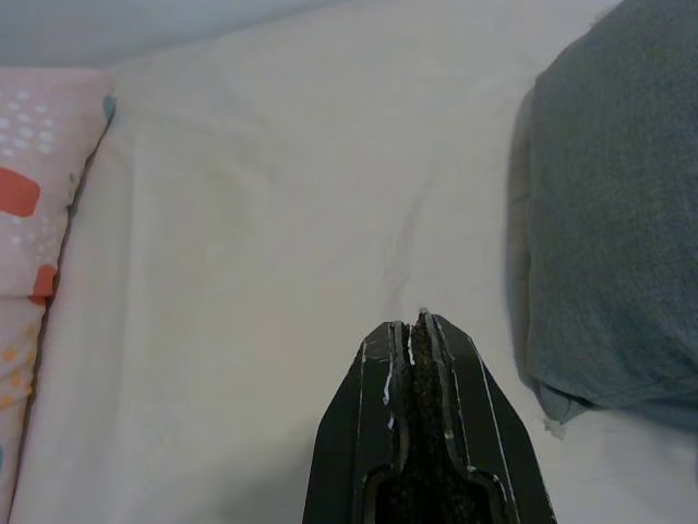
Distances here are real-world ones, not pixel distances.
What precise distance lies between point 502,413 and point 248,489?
33.3 cm

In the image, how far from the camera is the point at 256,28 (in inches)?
29.90

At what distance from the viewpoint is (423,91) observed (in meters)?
0.560

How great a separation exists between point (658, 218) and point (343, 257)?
0.266 meters

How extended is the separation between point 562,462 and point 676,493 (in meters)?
0.069

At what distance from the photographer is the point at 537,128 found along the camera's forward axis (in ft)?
1.361

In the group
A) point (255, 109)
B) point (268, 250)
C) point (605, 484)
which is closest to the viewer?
point (605, 484)

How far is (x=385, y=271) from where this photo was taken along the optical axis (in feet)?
1.404

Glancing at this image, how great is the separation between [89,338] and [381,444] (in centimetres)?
48.2

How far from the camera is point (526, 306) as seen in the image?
14.86 inches

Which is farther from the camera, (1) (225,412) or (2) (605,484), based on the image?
(1) (225,412)

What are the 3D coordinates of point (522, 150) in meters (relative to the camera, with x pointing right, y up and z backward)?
(0.180, 0.122, -0.472)

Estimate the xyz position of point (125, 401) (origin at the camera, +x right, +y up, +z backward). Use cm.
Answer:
(-21.0, -12.5, -41.2)

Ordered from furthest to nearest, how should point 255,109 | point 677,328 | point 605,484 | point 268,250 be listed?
point 255,109 → point 268,250 → point 605,484 → point 677,328

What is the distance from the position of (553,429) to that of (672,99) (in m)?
0.237

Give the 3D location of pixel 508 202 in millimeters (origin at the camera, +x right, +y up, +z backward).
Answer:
(153, 62, -439)

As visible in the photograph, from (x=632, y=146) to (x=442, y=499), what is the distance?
0.305 m

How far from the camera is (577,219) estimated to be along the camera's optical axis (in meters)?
0.318

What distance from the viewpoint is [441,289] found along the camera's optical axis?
40.6 centimetres

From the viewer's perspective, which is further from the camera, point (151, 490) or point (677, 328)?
point (151, 490)

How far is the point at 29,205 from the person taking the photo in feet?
1.609

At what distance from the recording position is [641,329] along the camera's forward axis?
27.0 cm

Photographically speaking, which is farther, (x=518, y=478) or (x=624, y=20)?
(x=624, y=20)
